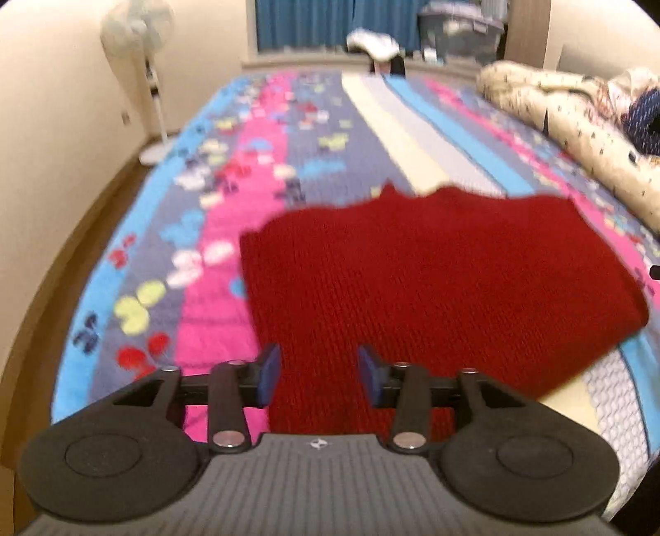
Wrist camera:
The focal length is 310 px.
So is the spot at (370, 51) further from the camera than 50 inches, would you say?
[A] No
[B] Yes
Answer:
B
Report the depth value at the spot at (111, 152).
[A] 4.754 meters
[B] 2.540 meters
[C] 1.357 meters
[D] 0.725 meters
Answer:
C
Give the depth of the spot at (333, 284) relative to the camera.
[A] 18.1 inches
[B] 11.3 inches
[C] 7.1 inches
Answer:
B
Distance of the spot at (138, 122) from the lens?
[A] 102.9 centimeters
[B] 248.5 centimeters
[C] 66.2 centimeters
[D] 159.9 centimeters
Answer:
D
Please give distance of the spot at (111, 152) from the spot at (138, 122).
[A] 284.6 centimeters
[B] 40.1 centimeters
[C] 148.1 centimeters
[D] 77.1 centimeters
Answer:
B
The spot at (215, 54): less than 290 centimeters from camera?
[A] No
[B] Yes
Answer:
B
